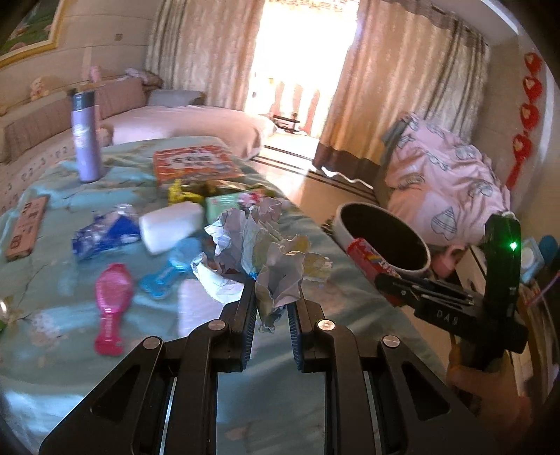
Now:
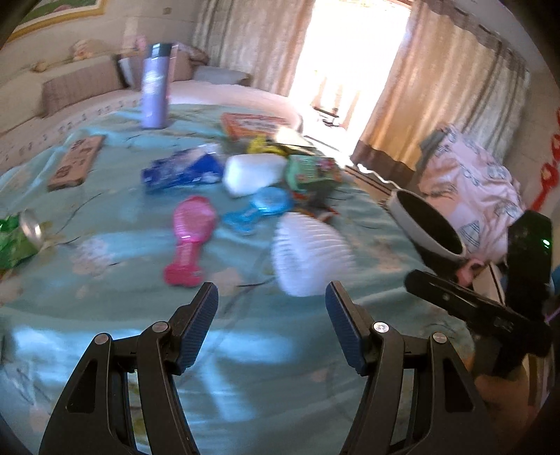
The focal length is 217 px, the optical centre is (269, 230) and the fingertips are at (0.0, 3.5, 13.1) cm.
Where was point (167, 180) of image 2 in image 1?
[90, 249]
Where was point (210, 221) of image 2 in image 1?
[126, 290]
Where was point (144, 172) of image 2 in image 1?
[72, 242]
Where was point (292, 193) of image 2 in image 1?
[206, 243]
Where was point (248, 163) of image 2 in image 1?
[158, 220]
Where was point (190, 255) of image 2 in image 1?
[112, 327]
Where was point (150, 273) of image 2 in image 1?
[85, 344]
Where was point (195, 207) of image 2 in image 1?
[113, 277]
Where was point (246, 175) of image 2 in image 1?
[159, 233]
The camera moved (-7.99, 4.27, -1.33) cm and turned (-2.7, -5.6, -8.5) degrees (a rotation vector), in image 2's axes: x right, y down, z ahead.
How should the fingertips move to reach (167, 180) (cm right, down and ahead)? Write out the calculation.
In image 1: (90, 249)
Lens distortion: too large to triangulate
Estimated depth ~ 23.4 cm
Right of the camera ~ -12.2 cm
Down from the camera ~ -6.0 cm
From the fingertips = (right, down, depth) - fingertips = (-12.2, -6.0, 23.4) - (0.0, 3.5, 13.1) = (-12.2, -9.5, 10.3) cm
Would closing now pinch that exact spot? no
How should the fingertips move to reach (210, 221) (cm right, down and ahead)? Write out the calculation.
In image 1: (126, 290)
Lens distortion: too large to triangulate
Estimated depth ~ 21.8 cm
Right of the camera ~ -6.1 cm
Down from the camera ~ -0.9 cm
From the fingertips = (right, down, depth) - fingertips = (-6.1, -0.9, 21.8) - (0.0, 3.5, 13.1) = (-6.1, -4.4, 8.7) cm
Would closing now pinch that exact spot? no
